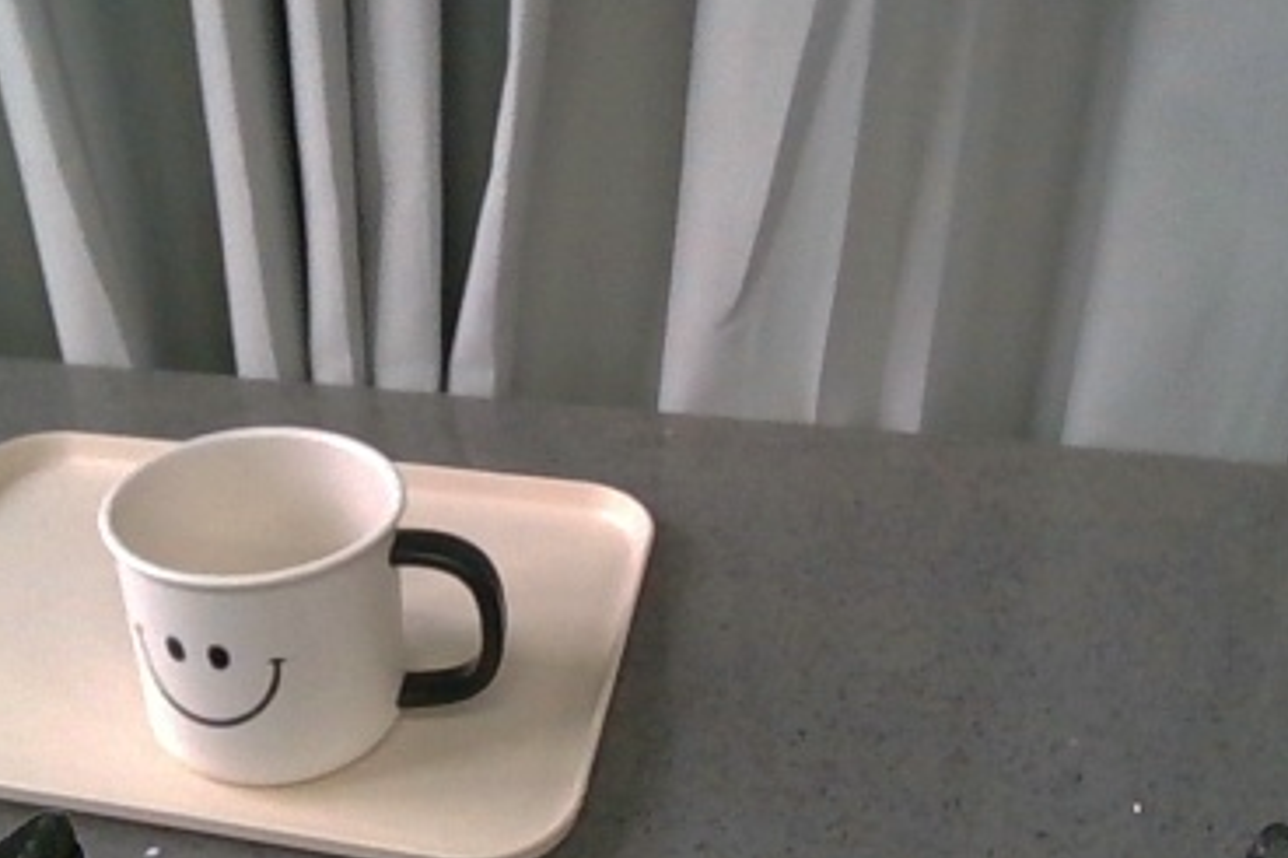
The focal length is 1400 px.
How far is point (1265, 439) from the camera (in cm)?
61.8
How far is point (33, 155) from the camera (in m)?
0.67
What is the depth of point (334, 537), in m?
0.47
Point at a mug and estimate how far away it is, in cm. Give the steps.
Location: (246, 656)
Opposite edges: (131, 639), (480, 550)
Size in the image = sqrt((480 - 131)**2 + (639 - 550)**2) = 360 px
Actual size ~ 11.0 cm
Distance = focal length * actual size / size in the image = 1400 * 11.0 / 360 = 42.8 cm
